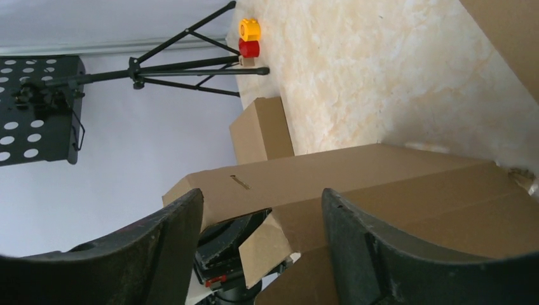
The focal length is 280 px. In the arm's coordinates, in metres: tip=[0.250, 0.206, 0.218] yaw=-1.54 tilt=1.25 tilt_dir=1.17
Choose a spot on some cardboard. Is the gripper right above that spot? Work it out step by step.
Cardboard: pixel (506, 18)
Where the gripper would land: (506, 142)
Error right in the picture ~ -0.010 m
Error up in the picture ~ 0.086 m
Picture right, in the arm's axes = (cos(yaw), sin(yaw)) = (cos(-1.54), sin(-1.54)) = (0.031, -1.000)
Picture up, in the arm's axes = (-sin(yaw), cos(yaw)) = (1.000, 0.031)
Move = error right * picture right + error up * picture up = -0.010 * (0.031, -1.000) + 0.086 * (1.000, 0.031) = (0.086, 0.013) m
Goal = tip + move = (0.250, 0.206) + (0.086, 0.013) = (0.336, 0.219) m
Length of the move = sqrt(0.086**2 + 0.013**2) = 0.087 m
Lined up (within 0.02 m)? 0.087 >= 0.02, so no
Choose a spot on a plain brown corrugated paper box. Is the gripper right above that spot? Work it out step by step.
Plain brown corrugated paper box: pixel (444, 196)
Where the gripper would land: (506, 142)
Error right in the picture ~ 0.018 m (measured in the arm's xy plane; from this camera angle, the point appears left of the landing spot)
Error up in the picture ~ -0.021 m
Picture right, in the arm's axes = (cos(yaw), sin(yaw)) = (cos(-1.54), sin(-1.54)) = (0.031, -1.000)
Picture up, in the arm's axes = (-sin(yaw), cos(yaw)) = (1.000, 0.031)
Move = error right * picture right + error up * picture up = 0.018 * (0.031, -1.000) + (-0.021) * (1.000, 0.031) = (-0.020, -0.019) m
Goal = tip + move = (0.250, 0.206) + (-0.020, -0.019) = (0.230, 0.187) m
Length of the move = sqrt((-0.020)**2 + (-0.019)**2) = 0.028 m
Lined up (within 0.02 m)? 0.028 >= 0.02, so no
